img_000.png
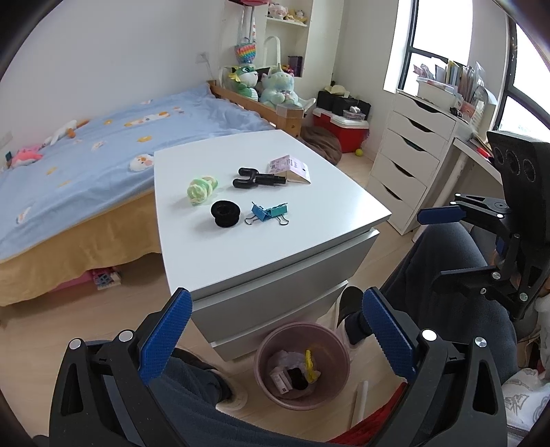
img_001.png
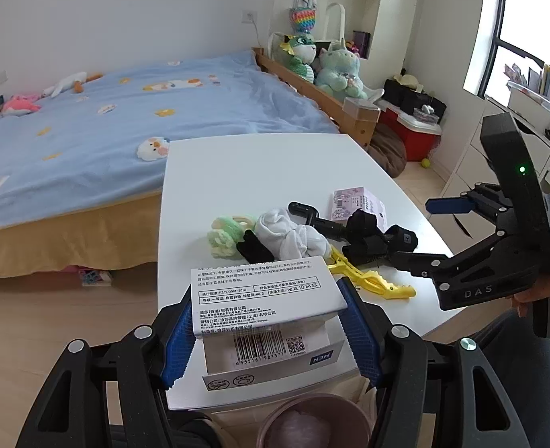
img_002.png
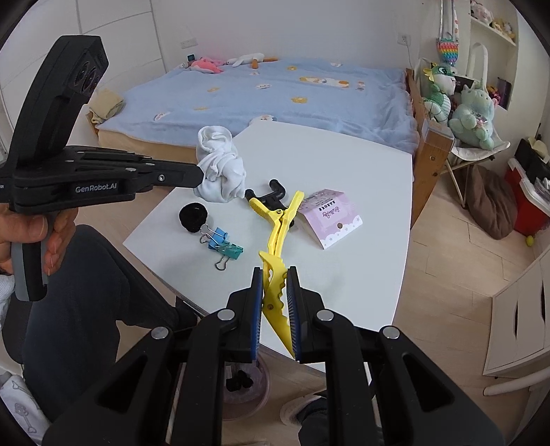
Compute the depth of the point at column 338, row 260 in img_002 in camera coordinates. The depth is 22.0 centimetres.
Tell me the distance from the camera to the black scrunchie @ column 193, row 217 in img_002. 25.5 centimetres.
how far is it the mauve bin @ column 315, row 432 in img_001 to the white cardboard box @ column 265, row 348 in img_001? Somewhere around 55.4 centimetres.
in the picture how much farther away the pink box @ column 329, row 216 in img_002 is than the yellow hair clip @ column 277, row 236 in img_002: The pink box @ column 329, row 216 in img_002 sits 10.6 centimetres further back.
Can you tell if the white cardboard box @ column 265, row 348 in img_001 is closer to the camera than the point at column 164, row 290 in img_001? yes
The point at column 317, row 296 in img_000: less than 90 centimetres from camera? yes
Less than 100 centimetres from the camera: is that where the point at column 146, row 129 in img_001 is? yes
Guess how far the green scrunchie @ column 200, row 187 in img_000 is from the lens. Its depth is about 27.5 centimetres.
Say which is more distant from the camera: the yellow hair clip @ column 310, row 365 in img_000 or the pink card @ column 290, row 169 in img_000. I think the yellow hair clip.
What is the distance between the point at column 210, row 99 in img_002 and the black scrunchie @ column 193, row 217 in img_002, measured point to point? approx 82.9 centimetres
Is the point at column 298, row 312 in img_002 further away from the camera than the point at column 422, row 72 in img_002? no
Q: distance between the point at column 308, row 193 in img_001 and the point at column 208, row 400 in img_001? Roughly 25.8 centimetres in a straight line.
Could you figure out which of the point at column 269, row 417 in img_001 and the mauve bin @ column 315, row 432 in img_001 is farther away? That's the mauve bin @ column 315, row 432 in img_001.
